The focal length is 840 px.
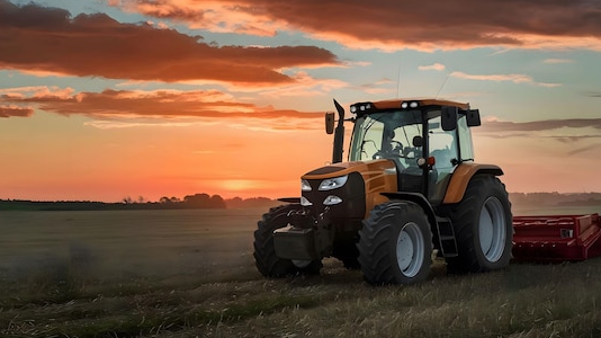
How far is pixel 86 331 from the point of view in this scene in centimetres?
891

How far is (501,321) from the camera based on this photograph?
9003 mm

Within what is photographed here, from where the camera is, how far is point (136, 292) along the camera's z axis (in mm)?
12276

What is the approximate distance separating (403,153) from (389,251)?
2.26 metres

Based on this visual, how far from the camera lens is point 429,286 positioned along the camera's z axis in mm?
12155

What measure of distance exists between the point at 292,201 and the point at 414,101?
2.59 m

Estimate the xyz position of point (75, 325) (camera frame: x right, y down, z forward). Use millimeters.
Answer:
(-2478, 1721, 9347)

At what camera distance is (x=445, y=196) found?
1397 centimetres

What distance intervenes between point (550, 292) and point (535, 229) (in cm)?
508

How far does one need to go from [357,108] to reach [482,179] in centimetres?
254

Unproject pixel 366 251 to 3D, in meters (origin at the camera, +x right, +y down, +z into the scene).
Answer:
(0.94, 1.18, 12.07)

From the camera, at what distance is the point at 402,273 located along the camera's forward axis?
12387 mm

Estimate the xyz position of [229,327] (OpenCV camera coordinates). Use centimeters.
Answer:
(-78, 173, 923)

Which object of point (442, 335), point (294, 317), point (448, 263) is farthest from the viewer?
point (448, 263)

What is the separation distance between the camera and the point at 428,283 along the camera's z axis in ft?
41.8

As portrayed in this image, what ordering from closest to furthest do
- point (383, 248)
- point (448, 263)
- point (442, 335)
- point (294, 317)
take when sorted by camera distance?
point (442, 335)
point (294, 317)
point (383, 248)
point (448, 263)

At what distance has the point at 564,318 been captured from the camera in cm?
956

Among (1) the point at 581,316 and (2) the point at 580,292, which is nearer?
(1) the point at 581,316

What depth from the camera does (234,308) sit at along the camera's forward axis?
33.4 feet

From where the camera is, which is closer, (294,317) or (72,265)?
(294,317)

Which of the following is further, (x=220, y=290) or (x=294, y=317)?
(x=220, y=290)

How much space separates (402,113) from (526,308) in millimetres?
4806

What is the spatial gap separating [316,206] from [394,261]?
5.36 ft
